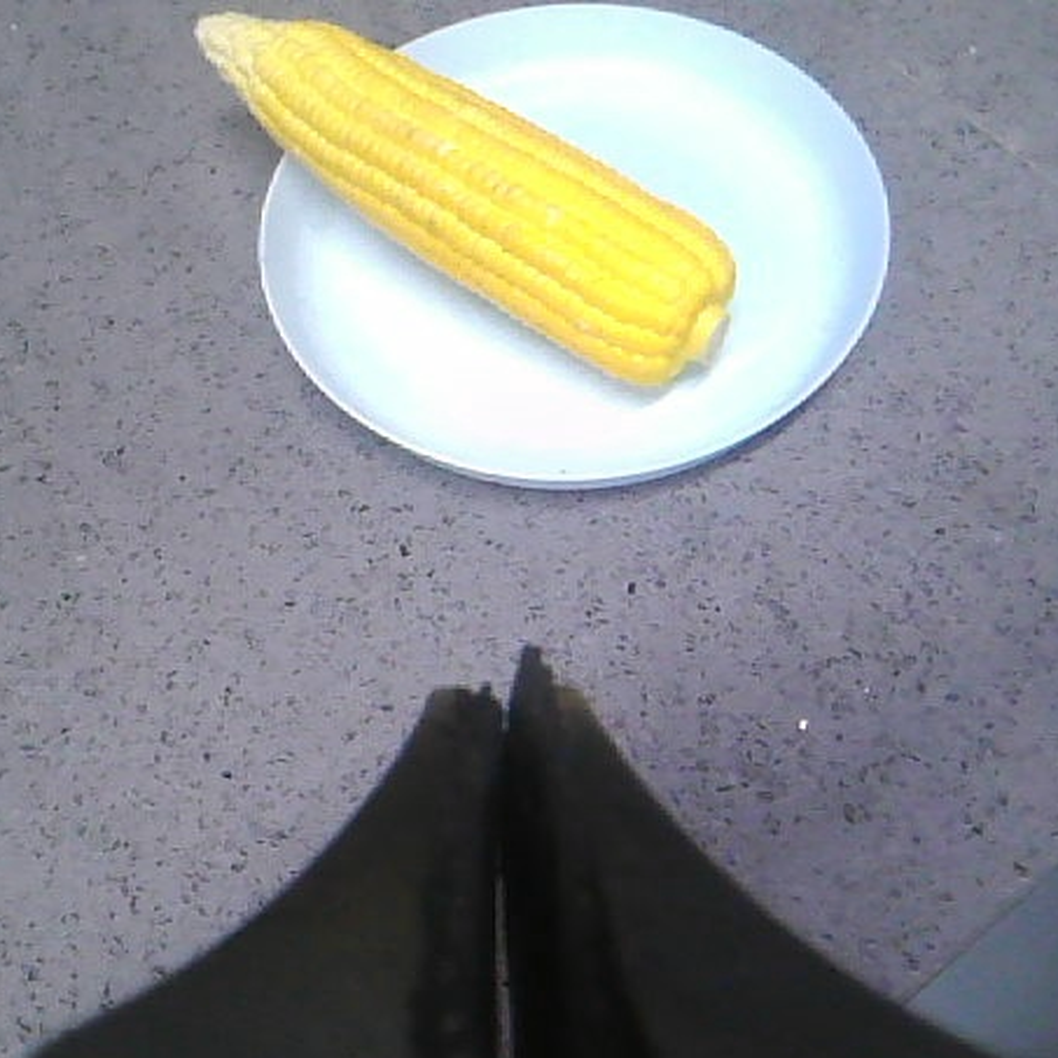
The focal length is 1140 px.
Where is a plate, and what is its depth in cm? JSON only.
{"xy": [678, 99], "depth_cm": 37.8}
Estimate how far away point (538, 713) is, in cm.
11.1
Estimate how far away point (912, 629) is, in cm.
29.0
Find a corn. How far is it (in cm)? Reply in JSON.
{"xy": [589, 258], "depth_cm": 29.5}
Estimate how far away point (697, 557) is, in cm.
30.3
